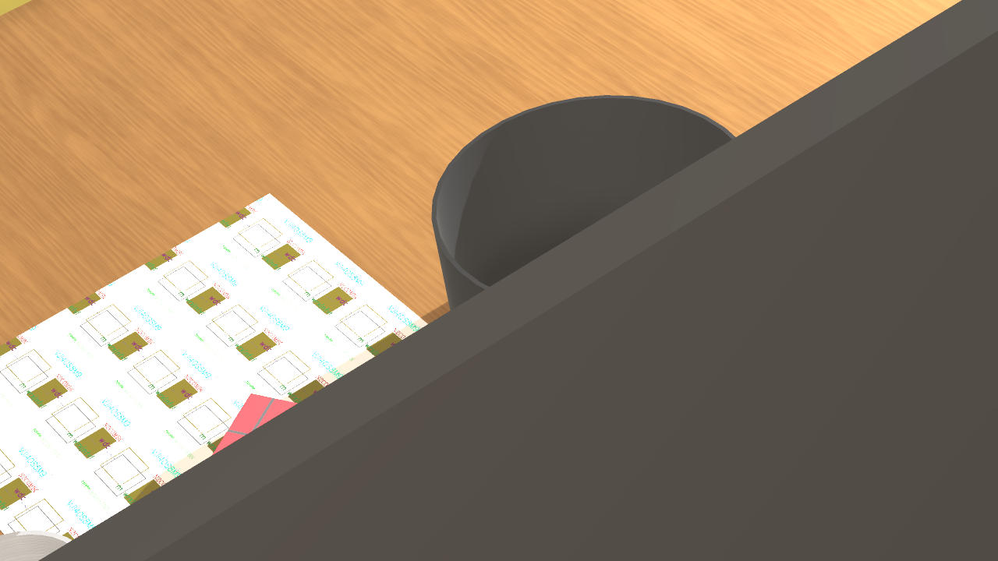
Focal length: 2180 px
Q: Next: depth of the point at 766,32 minus depth of the point at 132,492. No need to be exact. Tell me briefly.
A: 0.3 m more distance.
Q: The point at 306,291 — depth? No need to be exact. Tell me briefly.
A: Roughly 1.5 m from the viewpoint.
Q: Let me know the depth of the point at 191,274. No need to be exact. Tell me briefly.
A: Roughly 1.5 m from the viewpoint.
Q: is the point at 426,271 closer than 0.7 m to the camera
(Y/N)
A: N
Q: Please report the distance between the lens and the point at 132,276. No need to be exact. Tell me briefly.
A: 1.5 m, roughly.
Q: Guess how far the point at 8,473 is from the lens. No need to be exact. Answer in a sentence.
A: The point at 8,473 sits about 1.4 m away.
Q: In the actual world, the point at 766,32 is how far from the point at 306,291? No need to be exact. Tell me briefly.
A: ~0.4 m
